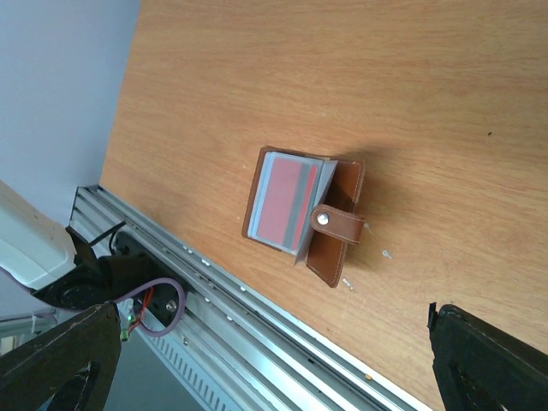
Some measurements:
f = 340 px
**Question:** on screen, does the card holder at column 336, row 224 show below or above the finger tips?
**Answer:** above

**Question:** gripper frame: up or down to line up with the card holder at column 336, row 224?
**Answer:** down

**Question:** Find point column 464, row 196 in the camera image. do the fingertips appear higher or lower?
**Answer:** lower

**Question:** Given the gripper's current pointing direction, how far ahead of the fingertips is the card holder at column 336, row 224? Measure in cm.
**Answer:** 14.8 cm

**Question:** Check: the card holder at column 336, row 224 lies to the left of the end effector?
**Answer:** no

